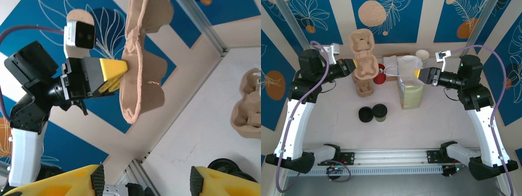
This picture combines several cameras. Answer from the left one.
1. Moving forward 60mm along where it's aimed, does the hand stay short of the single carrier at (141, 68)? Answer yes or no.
Yes.
